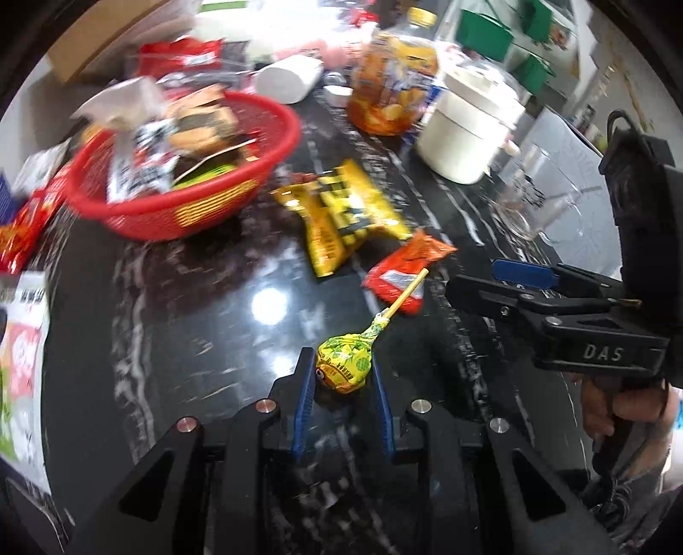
1. Could you estimate how far pixel [470, 333] is from the camera?
17.6 cm
2. Pixel [336, 231] or the lollipop at [348, 367], which one's closer?
The lollipop at [348, 367]
3. distance camera pixel [323, 108]
32.4 cm
